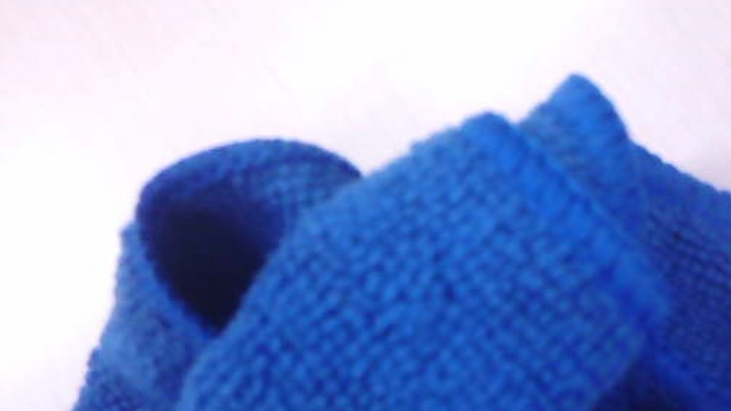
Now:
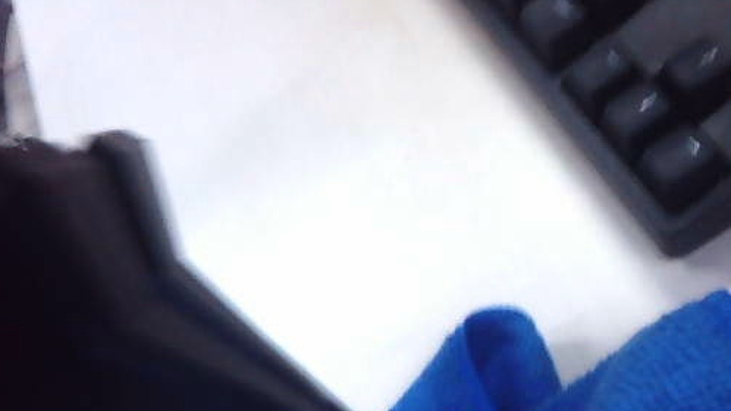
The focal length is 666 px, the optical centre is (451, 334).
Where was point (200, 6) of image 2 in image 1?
out of view
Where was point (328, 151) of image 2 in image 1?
out of view
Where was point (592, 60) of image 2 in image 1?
out of view
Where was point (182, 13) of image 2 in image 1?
out of view
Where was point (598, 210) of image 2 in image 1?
out of view
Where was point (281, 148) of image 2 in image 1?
out of view
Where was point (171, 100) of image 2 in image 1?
out of view
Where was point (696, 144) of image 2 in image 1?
out of view
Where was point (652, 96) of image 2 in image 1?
out of view
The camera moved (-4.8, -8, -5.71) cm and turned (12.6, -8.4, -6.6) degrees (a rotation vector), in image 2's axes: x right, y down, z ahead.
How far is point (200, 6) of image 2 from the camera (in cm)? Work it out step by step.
Same point in image 1: out of view, so can't triangulate
Depth by eye ≈ 31.3 cm
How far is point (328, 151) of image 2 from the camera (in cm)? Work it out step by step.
Same point in image 1: out of view, so can't triangulate
Depth by eye ≈ 26.0 cm
